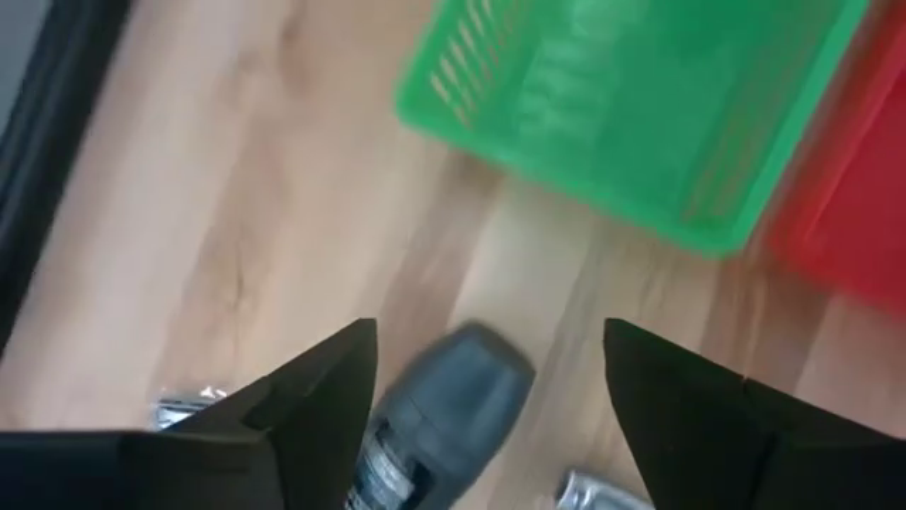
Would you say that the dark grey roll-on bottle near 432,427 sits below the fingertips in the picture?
yes
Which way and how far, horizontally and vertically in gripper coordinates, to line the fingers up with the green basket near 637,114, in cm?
right: 6.4 cm; up: 4.7 cm
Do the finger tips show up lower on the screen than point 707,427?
no
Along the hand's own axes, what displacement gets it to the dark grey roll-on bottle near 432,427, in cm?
left: 1.8 cm; down: 4.9 cm; forward: 2.7 cm
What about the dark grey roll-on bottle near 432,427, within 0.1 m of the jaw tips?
yes
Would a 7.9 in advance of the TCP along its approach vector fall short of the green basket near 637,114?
no
